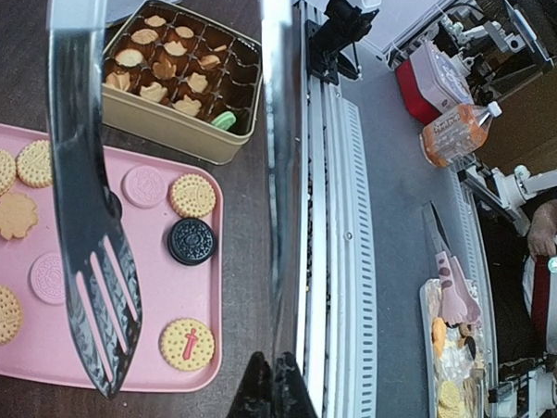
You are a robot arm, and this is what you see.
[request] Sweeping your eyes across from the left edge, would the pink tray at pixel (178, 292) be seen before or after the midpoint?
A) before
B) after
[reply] A) before
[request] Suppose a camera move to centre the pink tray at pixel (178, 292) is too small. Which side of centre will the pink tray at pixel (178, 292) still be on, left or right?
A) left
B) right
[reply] A) left
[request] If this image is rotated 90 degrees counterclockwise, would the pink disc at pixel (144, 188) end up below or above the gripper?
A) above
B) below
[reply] B) below
